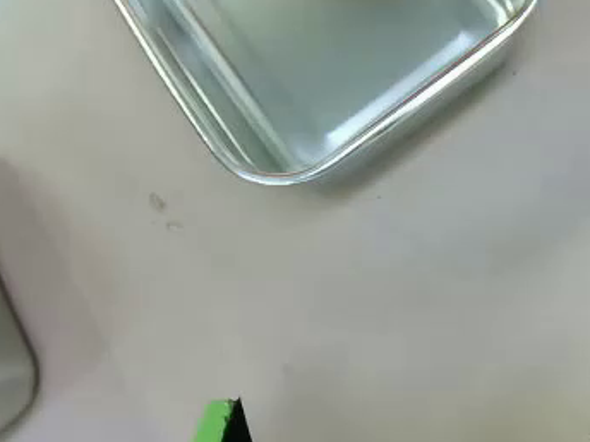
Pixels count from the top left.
[request] What is the depth value of the point at (x=367, y=209)?
a: 0.52 meters
b: 0.24 meters
c: 0.11 meters
[reply] b
[request] Tell me the distance from the camera to the point at (x=439, y=237).
a: 0.36 meters
b: 0.15 meters
c: 0.23 meters
d: 0.57 meters
[reply] c
[request] Estimate how far from the lens the point at (x=330, y=400) is.
a: 0.13 meters
b: 0.24 meters
c: 0.07 meters
[reply] b
[request] What's the range from the camera to the point at (x=180, y=249)?
a: 0.54 meters
b: 1.12 meters
c: 0.26 meters
[reply] c
[request] Judging from the image, how far is the point at (x=330, y=400) from the point at (x=571, y=45)?
a: 0.30 meters
b: 0.54 meters
c: 0.10 meters
d: 0.17 meters
[reply] d
[request] Please tell me the depth of the point at (x=470, y=143) as seen from the camera.
a: 0.76 meters
b: 0.42 meters
c: 0.13 meters
d: 0.23 meters
[reply] d
[request] In the actual world, the point at (x=180, y=249) is how far from the point at (x=513, y=67)?
a: 0.04 meters
b: 0.08 meters
c: 0.16 meters
[reply] c
